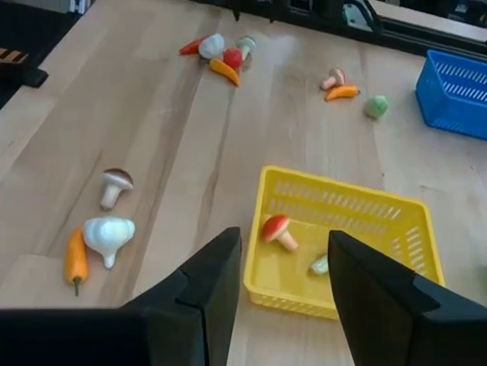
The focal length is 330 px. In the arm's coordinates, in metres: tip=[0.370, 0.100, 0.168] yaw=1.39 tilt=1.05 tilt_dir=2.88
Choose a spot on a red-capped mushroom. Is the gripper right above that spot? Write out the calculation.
Red-capped mushroom: at (278, 233)
Going straight down, the gripper lands at: (239, 360)
Offset right in the picture ≈ 0.029 m
Offset up in the picture ≈ 0.094 m
Picture right, in the arm's axes = (cos(yaw), sin(yaw)) = (cos(1.39), sin(1.39)) = (0.180, 0.984)
Picture up, in the arm's axes = (-sin(yaw), cos(yaw)) = (-0.984, 0.180)
Move = offset right × picture right + offset up × picture up = 0.029 × (0.180, 0.984) + 0.094 × (-0.984, 0.180) = (-0.087, 0.045) m
Goal = tip + move = (0.370, 0.100) + (-0.087, 0.045) = (0.283, 0.145) m
Length of the move = √((-0.087)² + 0.045²) = 0.098 m
Lined up (within 0.02 m)? 0.098 ≥ 0.02, so no
